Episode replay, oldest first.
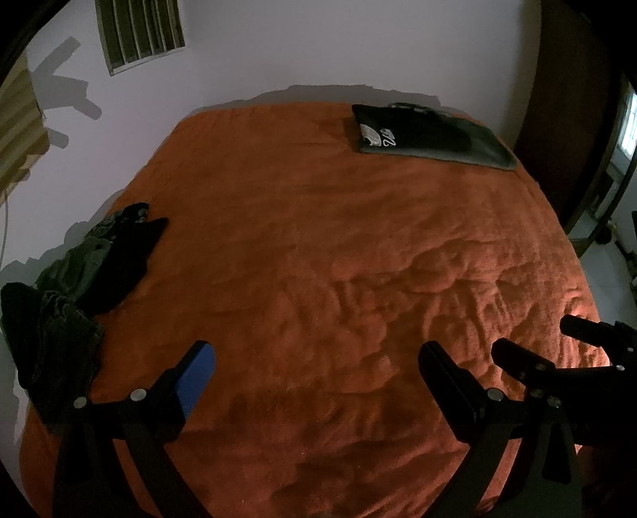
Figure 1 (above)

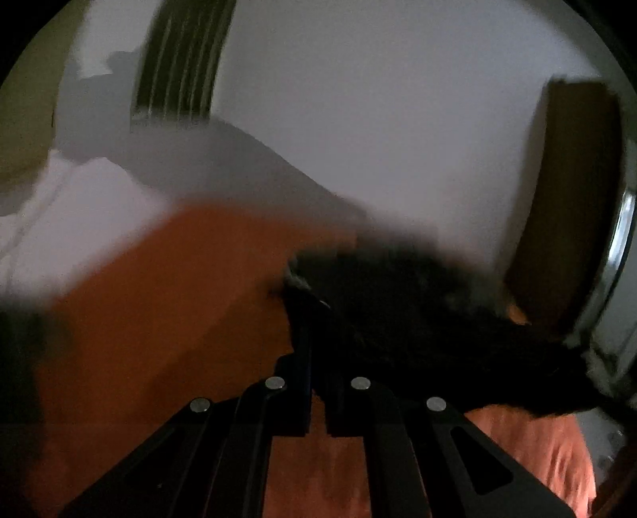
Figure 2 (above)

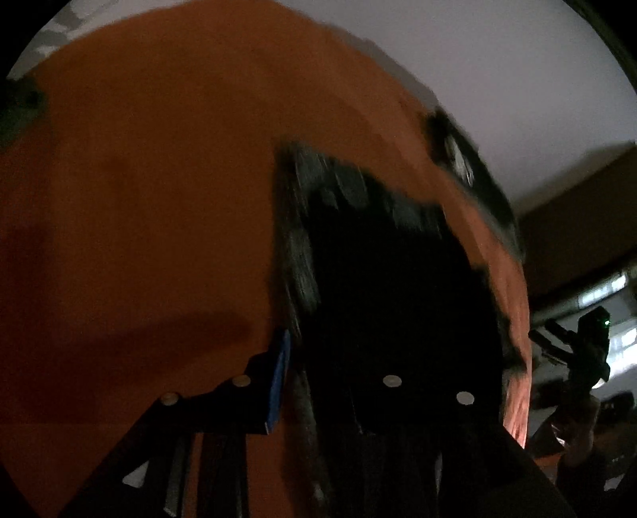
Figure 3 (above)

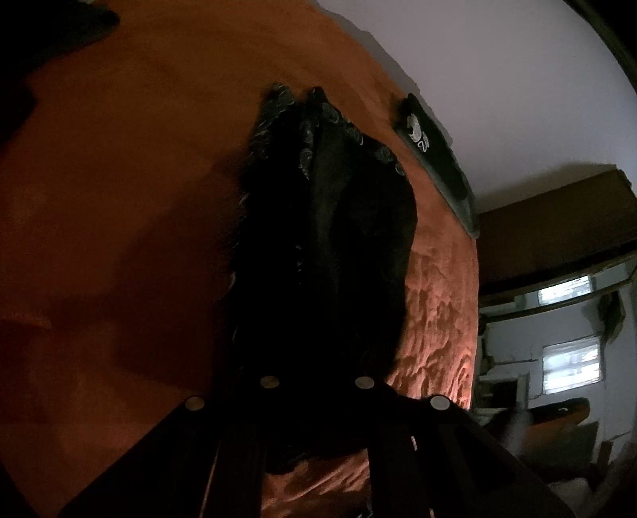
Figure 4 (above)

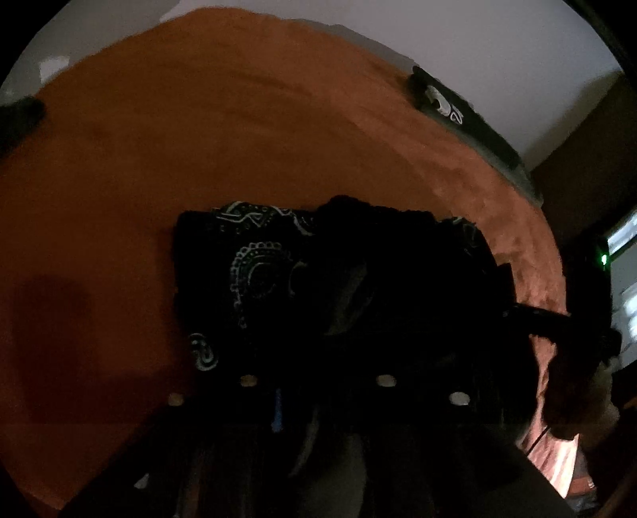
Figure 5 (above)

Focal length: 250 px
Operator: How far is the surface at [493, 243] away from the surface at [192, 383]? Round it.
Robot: approx. 41 cm
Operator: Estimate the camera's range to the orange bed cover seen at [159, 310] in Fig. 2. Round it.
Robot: approx. 43 cm
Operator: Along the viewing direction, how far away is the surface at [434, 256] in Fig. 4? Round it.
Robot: approx. 50 cm
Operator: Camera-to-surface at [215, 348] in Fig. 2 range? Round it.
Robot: approx. 39 cm
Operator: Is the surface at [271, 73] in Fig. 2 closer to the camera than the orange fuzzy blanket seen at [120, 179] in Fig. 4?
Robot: no
